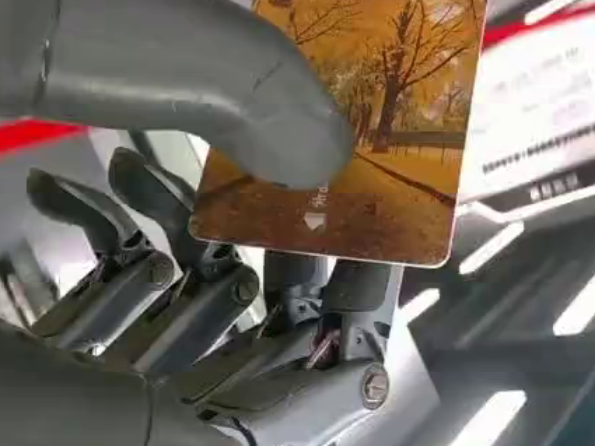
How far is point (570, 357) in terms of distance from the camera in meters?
3.412

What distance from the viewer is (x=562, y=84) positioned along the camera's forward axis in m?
5.762

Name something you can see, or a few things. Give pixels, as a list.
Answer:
- card (349, 85)

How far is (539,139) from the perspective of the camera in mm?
5832

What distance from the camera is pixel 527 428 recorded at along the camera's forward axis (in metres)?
2.950

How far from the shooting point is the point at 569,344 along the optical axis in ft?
11.623

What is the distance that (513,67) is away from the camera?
19.113 ft
